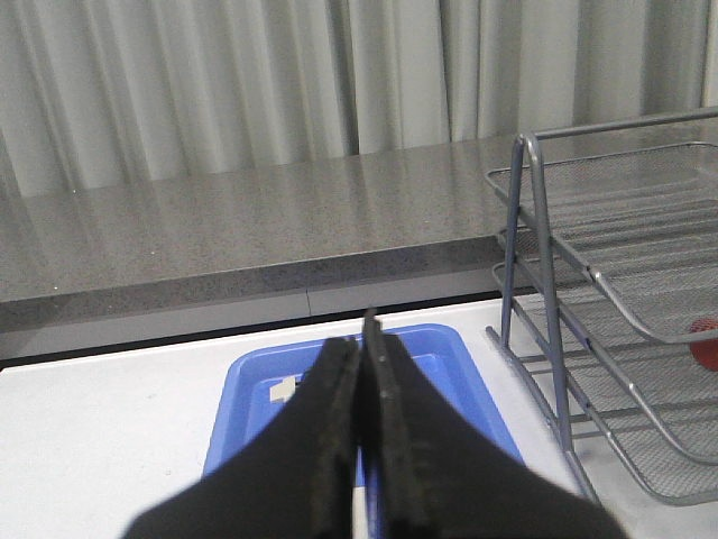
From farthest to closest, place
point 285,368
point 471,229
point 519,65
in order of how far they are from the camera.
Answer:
1. point 519,65
2. point 471,229
3. point 285,368

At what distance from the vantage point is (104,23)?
113.8cm

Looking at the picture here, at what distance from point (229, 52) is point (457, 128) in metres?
0.52

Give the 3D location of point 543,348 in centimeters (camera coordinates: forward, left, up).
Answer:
(50.2, -16.7, -9.5)

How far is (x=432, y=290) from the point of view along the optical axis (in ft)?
2.46

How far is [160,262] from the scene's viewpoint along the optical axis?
773 millimetres

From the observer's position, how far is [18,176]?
122.1 centimetres

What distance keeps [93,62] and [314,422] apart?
1.30 meters

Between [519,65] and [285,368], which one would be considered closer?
[285,368]

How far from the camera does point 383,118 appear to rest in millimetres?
1231

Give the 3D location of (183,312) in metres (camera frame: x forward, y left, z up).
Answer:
(0.735, 0.235, -0.091)

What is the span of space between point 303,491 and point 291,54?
47.88 inches

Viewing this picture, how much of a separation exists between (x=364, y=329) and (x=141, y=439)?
1.742ft

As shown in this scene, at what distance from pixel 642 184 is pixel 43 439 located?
2.340ft

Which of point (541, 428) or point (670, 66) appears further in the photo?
point (670, 66)

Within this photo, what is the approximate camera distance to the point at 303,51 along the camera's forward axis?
46.63 inches

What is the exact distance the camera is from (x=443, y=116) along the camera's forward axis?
3.981 feet

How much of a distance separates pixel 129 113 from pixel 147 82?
83 mm

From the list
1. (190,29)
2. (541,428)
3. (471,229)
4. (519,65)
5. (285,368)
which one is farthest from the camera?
(519,65)

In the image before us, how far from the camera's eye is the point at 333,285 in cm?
73.5

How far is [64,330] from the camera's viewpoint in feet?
2.40

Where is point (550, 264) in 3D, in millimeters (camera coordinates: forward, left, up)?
(442, -152, -16)
